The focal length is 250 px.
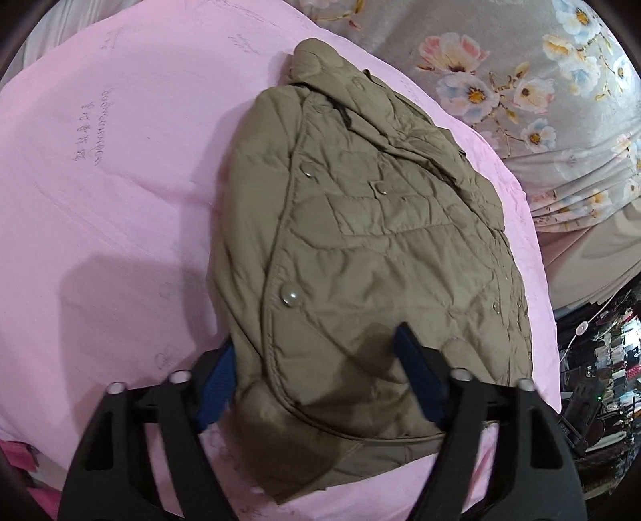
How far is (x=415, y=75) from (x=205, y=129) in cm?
74.9

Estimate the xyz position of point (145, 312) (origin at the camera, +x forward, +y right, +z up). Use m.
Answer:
(0.108, -0.095, -0.029)

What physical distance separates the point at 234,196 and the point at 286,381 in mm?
101

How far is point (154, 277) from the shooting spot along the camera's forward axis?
0.386 feet

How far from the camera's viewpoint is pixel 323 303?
0.13 metres

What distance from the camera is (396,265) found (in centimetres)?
15.8

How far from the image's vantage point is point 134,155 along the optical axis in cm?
13.3

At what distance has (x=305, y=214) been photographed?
14.7 cm

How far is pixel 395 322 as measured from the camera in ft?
0.45

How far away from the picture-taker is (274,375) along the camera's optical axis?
4.11 inches

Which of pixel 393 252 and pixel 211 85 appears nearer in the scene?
pixel 393 252

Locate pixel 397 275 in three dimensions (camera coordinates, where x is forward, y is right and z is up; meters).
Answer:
(0.154, 0.050, -0.010)

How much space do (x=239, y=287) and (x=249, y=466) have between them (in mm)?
101

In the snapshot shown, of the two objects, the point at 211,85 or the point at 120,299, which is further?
the point at 211,85

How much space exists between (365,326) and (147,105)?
25.4 cm

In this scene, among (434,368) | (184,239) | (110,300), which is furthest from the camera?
(184,239)

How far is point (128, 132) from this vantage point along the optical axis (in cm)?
13.5
